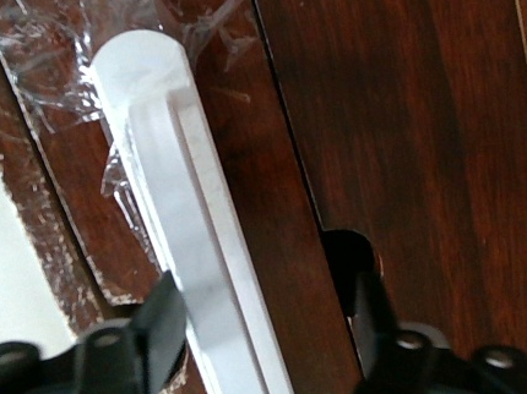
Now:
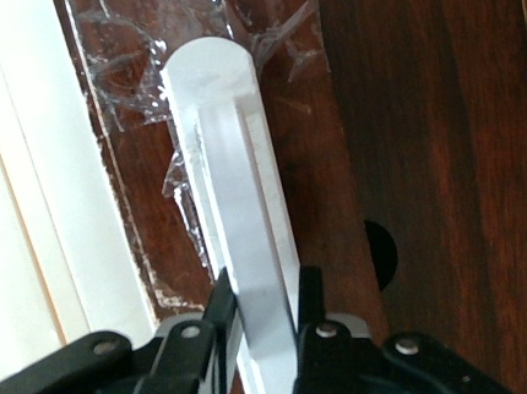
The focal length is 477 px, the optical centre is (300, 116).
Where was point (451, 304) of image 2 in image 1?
[443, 312]
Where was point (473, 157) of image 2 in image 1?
[461, 146]
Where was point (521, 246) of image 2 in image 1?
[516, 241]
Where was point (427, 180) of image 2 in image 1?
[410, 176]
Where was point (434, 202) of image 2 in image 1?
[419, 201]
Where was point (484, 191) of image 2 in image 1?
[474, 183]
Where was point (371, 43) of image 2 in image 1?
[338, 18]
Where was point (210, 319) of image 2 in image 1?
on the gripper
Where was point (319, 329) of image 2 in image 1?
on the gripper
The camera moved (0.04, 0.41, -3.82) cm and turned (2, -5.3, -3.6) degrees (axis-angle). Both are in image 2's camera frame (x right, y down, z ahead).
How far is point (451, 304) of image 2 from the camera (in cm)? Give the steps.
Match in image 1: (443, 312)
Lens distortion: small
Without the rotation = (443, 312) rotated by (-2, 5.3, 3.6) degrees = (481, 349)
Shift in y = 349 − 304 = 45 px
Pixels from centre = 349 − 116 = 233 px
Depth = (focal length × move down − pixels from centre × move ahead) / shift = (477 × 0.41 − 233 × (-3.82)) / 45 = (195.57 − (-890.06)) / 45 = 1085.63 / 45 = 24.1 cm
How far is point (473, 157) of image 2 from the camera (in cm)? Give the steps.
Match in image 1: (461, 146)
Lens distortion: small
Without the rotation = (461, 146) rotated by (-2, 5.3, 3.6) degrees = (510, 176)
Shift in x = 510 − 473 = 37 px
Pixels from centre = 510 − 300 = 210 px
Depth = (focal length × move right − pixels from centre × move ahead) / shift = (477 × 0.04 − 210 × (-3.82)) / 37 = (19.08 − (-802.2)) / 37 = 821.28 / 37 = 22.2 cm
